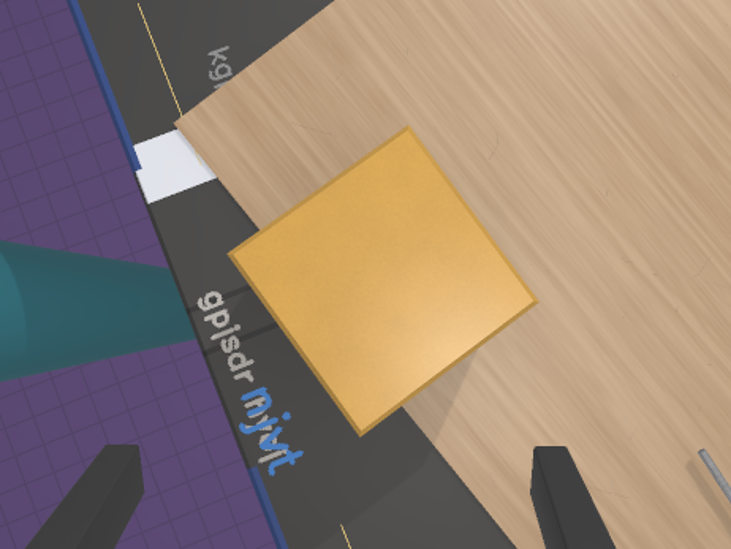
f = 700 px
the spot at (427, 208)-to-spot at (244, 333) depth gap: 6 cm
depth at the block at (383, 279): 20 cm
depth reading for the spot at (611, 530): 26 cm
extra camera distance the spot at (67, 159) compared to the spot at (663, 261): 95 cm
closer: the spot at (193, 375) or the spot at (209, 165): the spot at (209, 165)
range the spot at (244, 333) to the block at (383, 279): 9 cm
